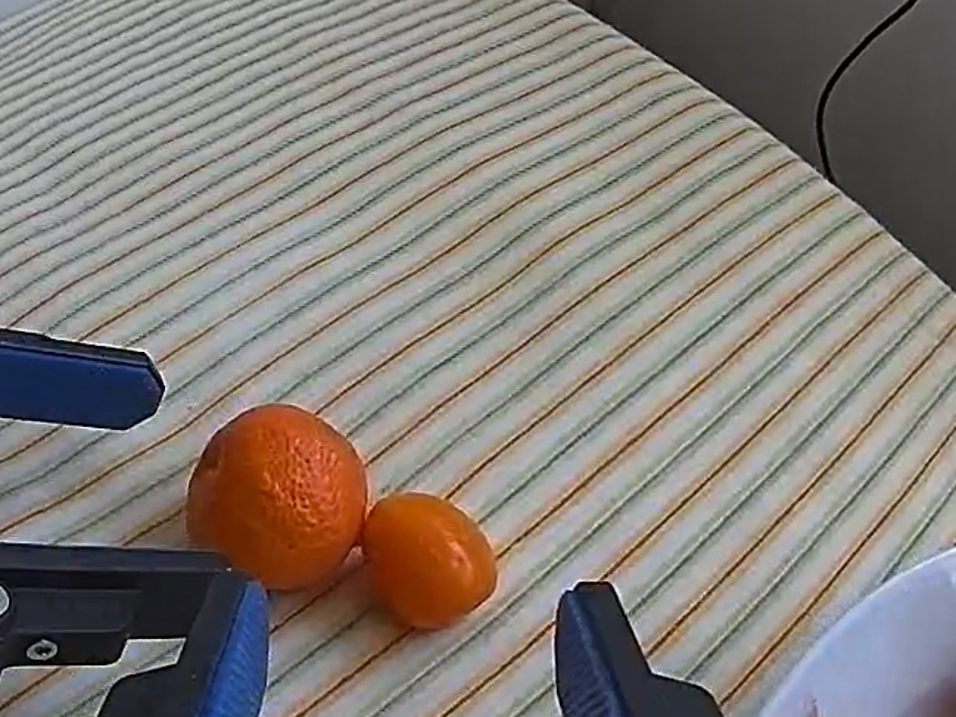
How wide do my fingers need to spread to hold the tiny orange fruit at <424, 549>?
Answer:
Around 2.4 centimeters
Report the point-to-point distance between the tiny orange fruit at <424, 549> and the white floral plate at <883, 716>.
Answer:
Around 9.7 centimeters
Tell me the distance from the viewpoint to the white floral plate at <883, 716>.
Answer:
Around 14.8 centimeters
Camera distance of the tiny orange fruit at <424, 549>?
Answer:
Around 17.4 centimeters
